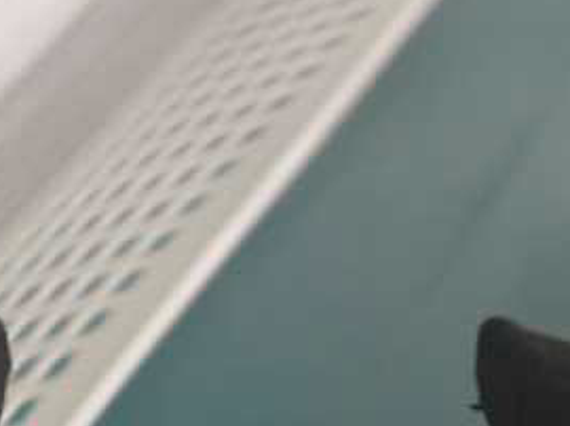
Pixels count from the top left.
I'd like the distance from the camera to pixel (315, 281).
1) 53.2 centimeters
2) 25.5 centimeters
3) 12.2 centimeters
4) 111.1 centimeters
1
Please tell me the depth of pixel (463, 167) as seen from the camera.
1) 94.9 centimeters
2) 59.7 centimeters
2
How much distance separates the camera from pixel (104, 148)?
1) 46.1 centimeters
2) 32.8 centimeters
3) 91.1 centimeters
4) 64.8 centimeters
1
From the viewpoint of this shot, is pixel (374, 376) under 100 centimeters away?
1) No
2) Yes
2
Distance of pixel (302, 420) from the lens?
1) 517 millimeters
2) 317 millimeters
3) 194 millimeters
1
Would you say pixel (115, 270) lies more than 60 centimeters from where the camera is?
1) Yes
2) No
2
